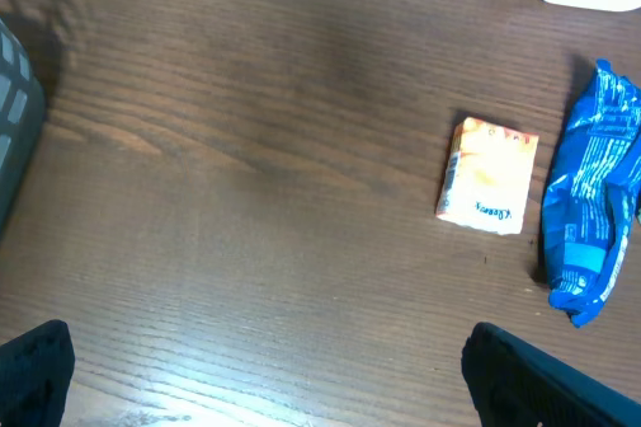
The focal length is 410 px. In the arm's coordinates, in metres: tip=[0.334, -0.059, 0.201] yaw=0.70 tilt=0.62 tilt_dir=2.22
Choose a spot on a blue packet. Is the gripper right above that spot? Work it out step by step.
Blue packet: at (599, 165)
Spot straight below the gripper: (254, 293)
Offset right in the image ≈ 0.252 m
Offset up in the image ≈ 0.094 m
Image right, in the arm's axes = (cos(yaw), sin(yaw)) = (cos(0.70), sin(0.70)) = (0.765, 0.644)
Image up, in the arm's axes = (-sin(yaw), cos(yaw)) = (-0.644, 0.765)
Move = offset right · image right + offset up · image up = 0.252 · (0.765, 0.644) + 0.094 · (-0.644, 0.765) = (0.132, 0.234) m
New position = tip + move = (0.334, -0.059) + (0.132, 0.234) = (0.466, 0.175) m
Length of the move = √(0.132² + 0.234²) = 0.269 m
Lined up (within 0.02 m)? 0.269 ≥ 0.02, so no
